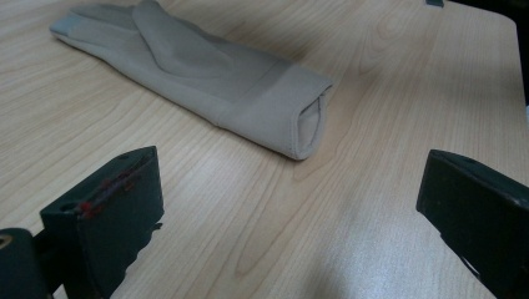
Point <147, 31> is 0.019 m above the tabletop.
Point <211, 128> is 0.000 m above the tabletop.
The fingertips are 0.036 m off the tabletop.
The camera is 0.127 m above the tabletop.
